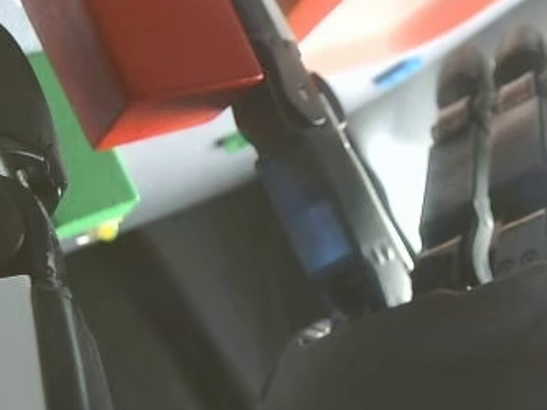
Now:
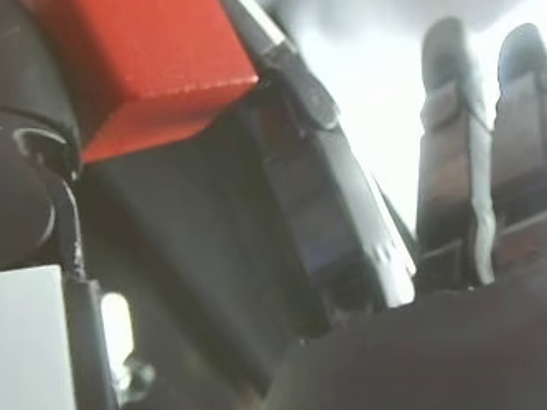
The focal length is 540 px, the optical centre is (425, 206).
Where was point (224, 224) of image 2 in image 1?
[259, 305]
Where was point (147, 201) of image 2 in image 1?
[194, 280]
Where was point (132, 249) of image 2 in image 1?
[174, 324]
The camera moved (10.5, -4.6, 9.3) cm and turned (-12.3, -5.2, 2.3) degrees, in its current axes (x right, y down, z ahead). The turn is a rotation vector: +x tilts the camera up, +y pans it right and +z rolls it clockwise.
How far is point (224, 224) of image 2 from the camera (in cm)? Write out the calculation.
In image 1: (259, 305)
Lens distortion: small
Corrected for the turn = (259, 305) rotated by (12.3, 5.2, -2.3) degrees = (315, 192)
Shift in x = 315 − 224 = 91 px
Pixels from centre = 315 − 425 = -110 px
Depth = (focal length × move right − pixels from centre × move ahead) ÷ shift = (540 × 10.5 − (-110) × 9.3) ÷ 91 = (5670 − (-1023)) ÷ 91 = 6693 ÷ 91 = 73.5 cm
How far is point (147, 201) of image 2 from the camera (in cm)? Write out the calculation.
In image 1: (194, 280)
Lens distortion: small
Corrected for the turn = (194, 280) rotated by (12.3, 5.2, -2.3) degrees = (252, 171)
Shift in x = 252 − 147 = 105 px
Pixels from centre = 252 − 425 = -173 px
Depth = (focal length × move right − pixels from centre × move ahead) ÷ shift = (540 × 10.5 − (-173) × 9.3) ÷ 105 = (5670 − (-1608.9)) ÷ 105 = 7278.9 ÷ 105 = 69.3 cm
